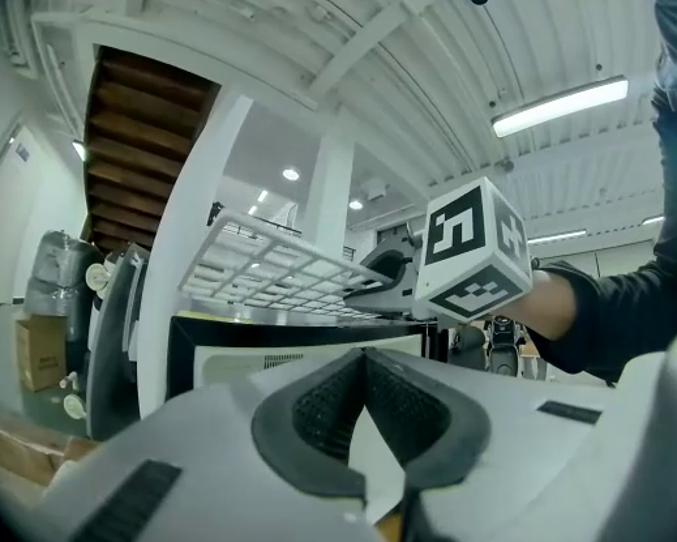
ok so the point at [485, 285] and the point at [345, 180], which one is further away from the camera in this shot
the point at [345, 180]
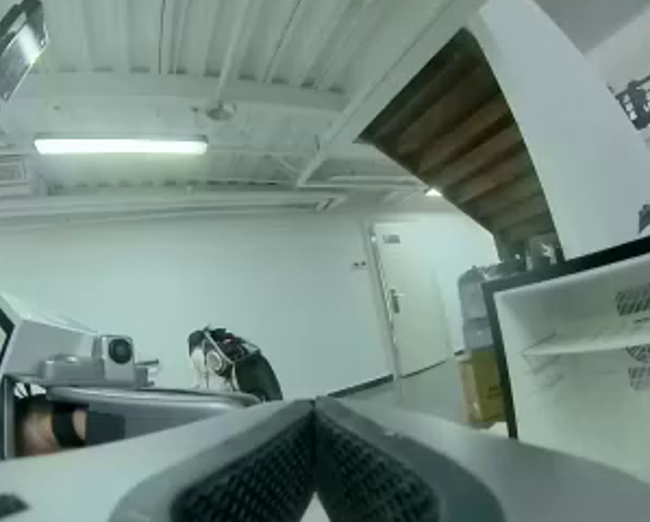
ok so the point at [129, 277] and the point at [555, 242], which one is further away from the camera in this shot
the point at [129, 277]
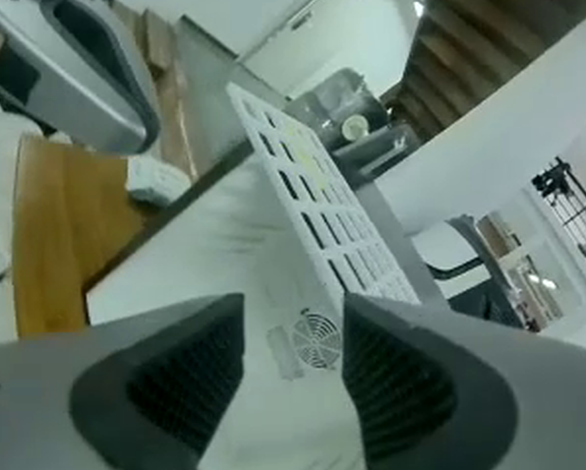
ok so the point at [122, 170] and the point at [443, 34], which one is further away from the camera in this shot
the point at [443, 34]
